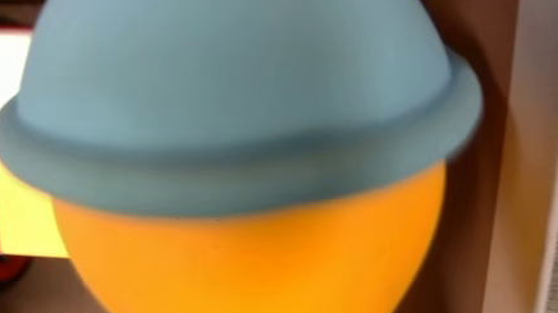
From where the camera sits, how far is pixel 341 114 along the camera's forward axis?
0.215 ft

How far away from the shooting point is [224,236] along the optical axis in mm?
63

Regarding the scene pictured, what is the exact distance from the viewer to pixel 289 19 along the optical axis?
65 mm

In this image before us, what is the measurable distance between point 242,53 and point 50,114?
36mm

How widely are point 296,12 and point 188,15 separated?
16 millimetres

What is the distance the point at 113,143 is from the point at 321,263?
0.125ft

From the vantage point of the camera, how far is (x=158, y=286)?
66 millimetres

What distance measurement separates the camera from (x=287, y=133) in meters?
0.064

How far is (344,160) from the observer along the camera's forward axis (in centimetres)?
6.4

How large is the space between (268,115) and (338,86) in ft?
0.039

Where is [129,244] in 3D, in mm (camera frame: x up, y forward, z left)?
(-14, 67, 24)

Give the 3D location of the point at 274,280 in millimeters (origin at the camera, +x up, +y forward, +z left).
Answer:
(-19, 63, 1)

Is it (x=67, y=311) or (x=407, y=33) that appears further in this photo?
(x=67, y=311)

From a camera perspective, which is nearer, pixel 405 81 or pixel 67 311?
pixel 405 81

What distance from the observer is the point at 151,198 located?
0.212ft

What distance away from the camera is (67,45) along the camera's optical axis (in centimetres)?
7.2

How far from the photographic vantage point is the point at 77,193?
68 millimetres

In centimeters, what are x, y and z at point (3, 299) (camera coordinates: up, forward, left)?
(-5.6, 16.1, 10.7)

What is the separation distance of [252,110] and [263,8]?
16mm

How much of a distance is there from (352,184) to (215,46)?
30mm

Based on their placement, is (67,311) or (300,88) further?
(67,311)
